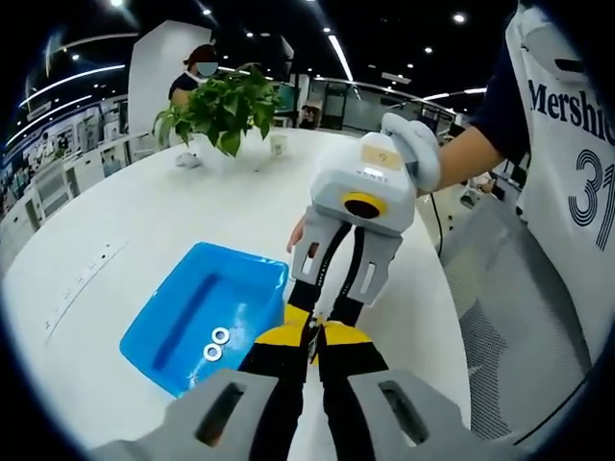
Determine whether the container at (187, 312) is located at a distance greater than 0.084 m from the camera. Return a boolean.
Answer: true
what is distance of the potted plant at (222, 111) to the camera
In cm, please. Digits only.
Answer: 42.3
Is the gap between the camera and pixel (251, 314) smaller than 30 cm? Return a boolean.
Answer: true
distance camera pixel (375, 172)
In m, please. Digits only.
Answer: 0.111
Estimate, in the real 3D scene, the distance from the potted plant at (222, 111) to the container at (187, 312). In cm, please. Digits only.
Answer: 47.3
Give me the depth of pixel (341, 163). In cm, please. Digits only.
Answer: 11.3
